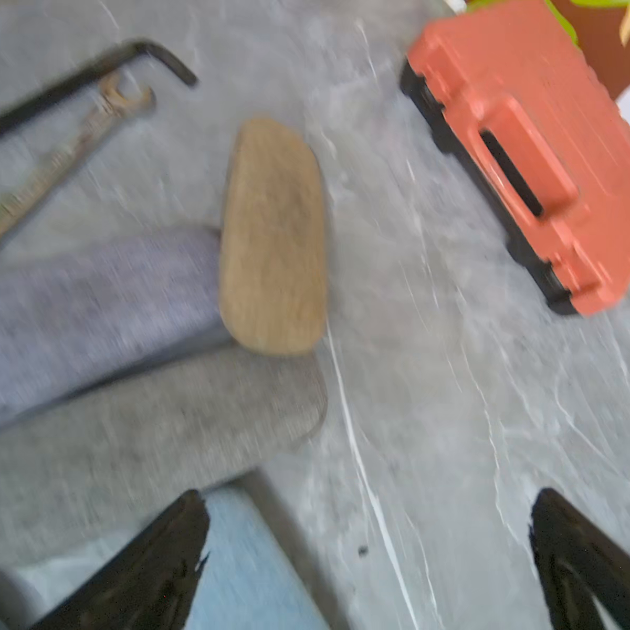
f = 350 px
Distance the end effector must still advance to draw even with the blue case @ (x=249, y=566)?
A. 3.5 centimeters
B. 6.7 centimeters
A. 3.5 centimeters
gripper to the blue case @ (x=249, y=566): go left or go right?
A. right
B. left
B. left
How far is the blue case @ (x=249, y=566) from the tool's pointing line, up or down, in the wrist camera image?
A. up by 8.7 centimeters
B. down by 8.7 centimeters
B. down by 8.7 centimeters
